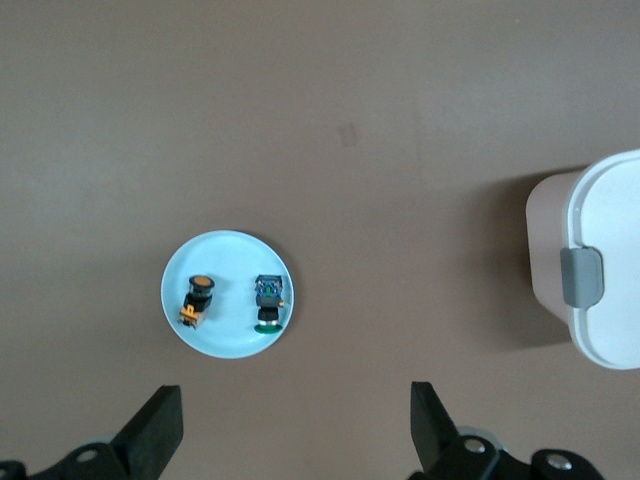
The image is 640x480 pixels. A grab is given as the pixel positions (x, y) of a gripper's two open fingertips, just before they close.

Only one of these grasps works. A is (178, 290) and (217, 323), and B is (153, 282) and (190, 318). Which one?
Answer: A

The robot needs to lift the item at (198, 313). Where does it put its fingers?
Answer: [[182, 293], [218, 305]]

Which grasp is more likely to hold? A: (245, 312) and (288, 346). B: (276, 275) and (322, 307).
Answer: A

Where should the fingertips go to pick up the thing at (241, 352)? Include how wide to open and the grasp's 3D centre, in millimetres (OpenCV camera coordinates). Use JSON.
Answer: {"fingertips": [[249, 284], [290, 329]], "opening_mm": 88, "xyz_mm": [-75, 89, 550]}

